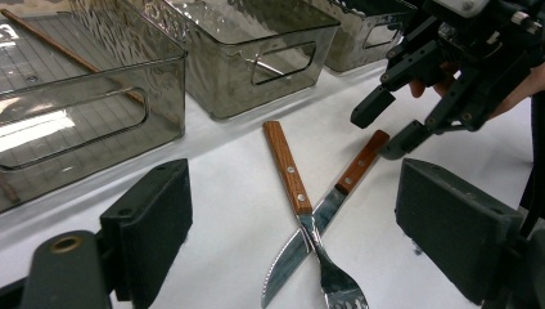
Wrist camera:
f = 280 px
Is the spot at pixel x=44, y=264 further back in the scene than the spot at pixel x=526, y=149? No.
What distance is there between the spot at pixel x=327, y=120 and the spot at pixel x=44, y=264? About 0.272 m.
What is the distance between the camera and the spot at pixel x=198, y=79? About 0.249 m.
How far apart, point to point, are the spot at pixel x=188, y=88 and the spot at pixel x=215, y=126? About 0.051 m.
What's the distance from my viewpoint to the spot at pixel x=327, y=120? About 0.299 m.
